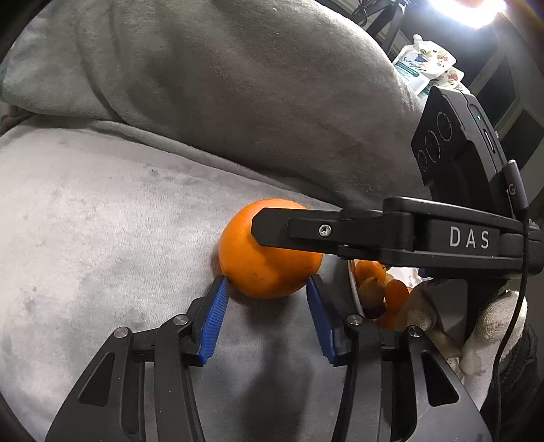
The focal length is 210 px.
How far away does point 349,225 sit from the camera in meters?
0.071

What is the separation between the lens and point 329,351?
67 millimetres

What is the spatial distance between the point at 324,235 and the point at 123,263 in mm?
118

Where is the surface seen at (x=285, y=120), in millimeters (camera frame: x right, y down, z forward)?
(16, -98, 176)

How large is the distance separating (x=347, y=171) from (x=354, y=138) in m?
0.051

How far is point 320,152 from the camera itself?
20.9 centimetres

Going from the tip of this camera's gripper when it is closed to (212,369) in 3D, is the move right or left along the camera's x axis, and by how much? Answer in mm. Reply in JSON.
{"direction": "left", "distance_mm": 33}

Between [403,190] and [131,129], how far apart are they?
389 mm

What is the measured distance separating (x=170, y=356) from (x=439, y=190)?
0.178 m

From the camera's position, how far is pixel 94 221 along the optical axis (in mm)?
108

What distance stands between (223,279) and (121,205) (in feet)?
0.314

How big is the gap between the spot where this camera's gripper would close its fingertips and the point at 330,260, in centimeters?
10.2

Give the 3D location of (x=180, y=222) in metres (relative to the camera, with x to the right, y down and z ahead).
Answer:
(-0.065, -0.003, 0.147)

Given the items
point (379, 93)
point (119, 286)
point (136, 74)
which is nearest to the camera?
point (119, 286)

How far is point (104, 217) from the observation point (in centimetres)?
11.4

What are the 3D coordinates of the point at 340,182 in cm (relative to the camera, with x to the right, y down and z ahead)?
(9.4, -5.6, 25.5)

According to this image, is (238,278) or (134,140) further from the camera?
(134,140)

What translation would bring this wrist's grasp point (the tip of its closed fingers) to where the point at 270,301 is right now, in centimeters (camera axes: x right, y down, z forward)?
(0.2, 2.1, 1.8)

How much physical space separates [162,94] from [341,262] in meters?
0.249

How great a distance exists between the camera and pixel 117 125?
0.505ft

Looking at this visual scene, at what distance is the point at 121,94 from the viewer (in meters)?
0.132

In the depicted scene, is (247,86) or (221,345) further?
(247,86)

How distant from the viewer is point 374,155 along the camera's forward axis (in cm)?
22.0

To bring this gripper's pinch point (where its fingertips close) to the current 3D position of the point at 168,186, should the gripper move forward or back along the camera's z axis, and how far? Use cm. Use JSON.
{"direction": "forward", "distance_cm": 2.8}

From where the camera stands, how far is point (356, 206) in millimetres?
303

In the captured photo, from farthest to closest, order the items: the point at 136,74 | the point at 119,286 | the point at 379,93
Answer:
the point at 379,93, the point at 136,74, the point at 119,286

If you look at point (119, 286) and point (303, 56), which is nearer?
point (119, 286)
